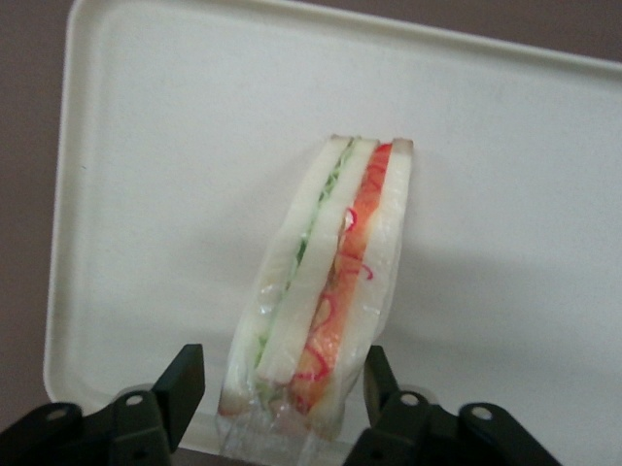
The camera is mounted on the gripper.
How would you describe where the sandwich is, relative to the fingers, on all three gripper axes? In centimetres, please.

right 1, up 4, back 2

